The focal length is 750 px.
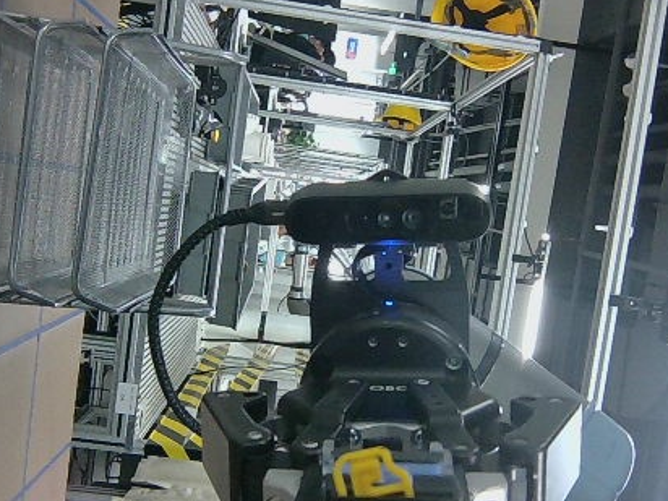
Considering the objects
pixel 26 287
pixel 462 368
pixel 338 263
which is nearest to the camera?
pixel 462 368

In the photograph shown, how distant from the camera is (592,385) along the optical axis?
139.3 centimetres

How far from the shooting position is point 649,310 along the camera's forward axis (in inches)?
53.90

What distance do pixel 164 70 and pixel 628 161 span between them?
840mm

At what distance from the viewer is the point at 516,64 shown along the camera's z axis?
215.6 centimetres

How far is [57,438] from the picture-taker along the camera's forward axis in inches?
48.53

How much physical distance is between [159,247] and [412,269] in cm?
72.9

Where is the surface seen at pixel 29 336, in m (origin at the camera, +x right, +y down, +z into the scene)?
(-0.419, 0.119, 1.034)

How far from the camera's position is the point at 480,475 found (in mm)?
207

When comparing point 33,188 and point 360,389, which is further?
point 33,188

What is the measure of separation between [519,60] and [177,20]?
3.114ft

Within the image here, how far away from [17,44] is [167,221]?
33.7 cm

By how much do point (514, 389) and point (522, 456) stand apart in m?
0.20

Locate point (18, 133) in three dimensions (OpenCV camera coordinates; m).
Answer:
(-0.347, -0.128, 0.831)

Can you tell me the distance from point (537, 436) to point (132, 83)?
0.64 metres

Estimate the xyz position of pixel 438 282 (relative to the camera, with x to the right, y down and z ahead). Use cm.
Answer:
(4.4, 1.4, 31.9)

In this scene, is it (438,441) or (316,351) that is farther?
(316,351)

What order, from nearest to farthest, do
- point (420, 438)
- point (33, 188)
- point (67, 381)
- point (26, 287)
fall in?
point (420, 438) → point (26, 287) → point (33, 188) → point (67, 381)

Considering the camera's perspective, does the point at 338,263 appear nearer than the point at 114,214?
Yes

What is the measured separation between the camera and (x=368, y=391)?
0.27 meters

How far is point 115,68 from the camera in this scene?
699 millimetres

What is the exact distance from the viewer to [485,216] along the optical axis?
0.30m

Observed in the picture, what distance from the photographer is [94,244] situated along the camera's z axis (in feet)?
2.35
